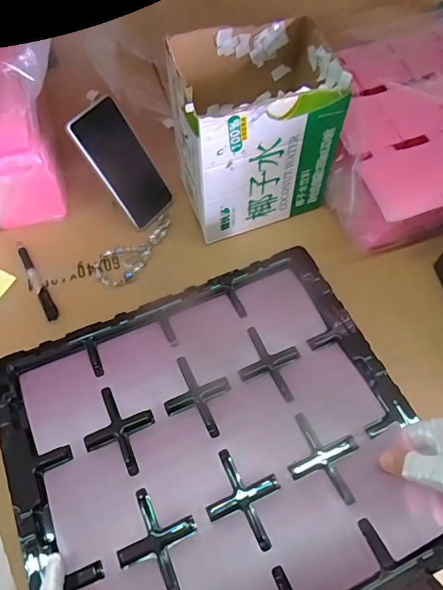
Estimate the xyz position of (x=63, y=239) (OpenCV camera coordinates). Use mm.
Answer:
(-217, -77, 624)

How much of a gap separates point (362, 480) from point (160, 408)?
0.199m

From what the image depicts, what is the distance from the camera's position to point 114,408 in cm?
45.0

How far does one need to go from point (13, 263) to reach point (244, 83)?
15.38 inches

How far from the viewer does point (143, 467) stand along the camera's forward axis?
0.422 metres

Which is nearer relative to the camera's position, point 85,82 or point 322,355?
point 322,355

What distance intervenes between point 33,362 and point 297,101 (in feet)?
1.275

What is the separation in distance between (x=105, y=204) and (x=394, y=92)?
429 mm

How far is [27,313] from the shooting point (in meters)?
0.573

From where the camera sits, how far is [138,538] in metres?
0.389

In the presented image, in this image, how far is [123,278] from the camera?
59.8cm

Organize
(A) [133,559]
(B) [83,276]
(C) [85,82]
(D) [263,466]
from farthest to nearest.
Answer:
(C) [85,82]
(B) [83,276]
(D) [263,466]
(A) [133,559]

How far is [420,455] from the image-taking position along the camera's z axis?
37.4cm

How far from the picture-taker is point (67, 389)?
45.8 cm

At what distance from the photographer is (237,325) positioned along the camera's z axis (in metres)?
0.496

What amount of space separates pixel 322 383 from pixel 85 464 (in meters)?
0.242

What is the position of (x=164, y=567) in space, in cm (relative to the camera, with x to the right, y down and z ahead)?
(-4.8, 22.8, 37.8)

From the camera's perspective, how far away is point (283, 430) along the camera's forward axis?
43.7cm

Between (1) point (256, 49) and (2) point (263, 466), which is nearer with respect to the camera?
(2) point (263, 466)

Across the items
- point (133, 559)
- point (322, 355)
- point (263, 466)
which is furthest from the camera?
point (322, 355)

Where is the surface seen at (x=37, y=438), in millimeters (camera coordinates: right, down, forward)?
(-177, 138, 435)

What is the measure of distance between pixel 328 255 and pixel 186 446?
13.00 inches

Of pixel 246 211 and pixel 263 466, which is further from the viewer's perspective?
pixel 246 211
